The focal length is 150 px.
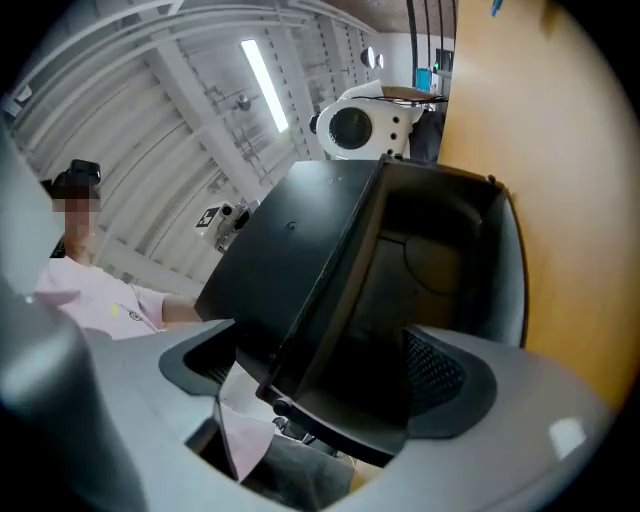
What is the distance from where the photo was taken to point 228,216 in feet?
0.78

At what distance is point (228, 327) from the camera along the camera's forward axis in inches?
2.77

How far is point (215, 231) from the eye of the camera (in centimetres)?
23.2

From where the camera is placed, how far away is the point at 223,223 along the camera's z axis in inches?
9.34

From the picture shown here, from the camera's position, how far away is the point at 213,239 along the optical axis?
0.23 meters

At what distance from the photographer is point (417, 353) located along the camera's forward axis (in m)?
0.06

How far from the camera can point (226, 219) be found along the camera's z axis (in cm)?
23.8

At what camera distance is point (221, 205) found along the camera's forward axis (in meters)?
0.23
